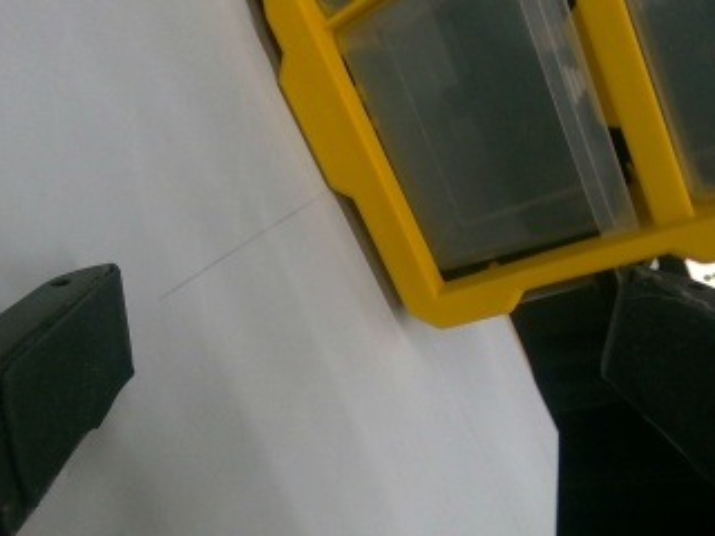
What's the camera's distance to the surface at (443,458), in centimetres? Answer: 22.9 cm
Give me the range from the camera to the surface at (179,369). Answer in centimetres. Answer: 11.9 cm
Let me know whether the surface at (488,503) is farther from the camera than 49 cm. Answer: no
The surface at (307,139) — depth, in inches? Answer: 8.0 in
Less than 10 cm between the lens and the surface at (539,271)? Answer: no
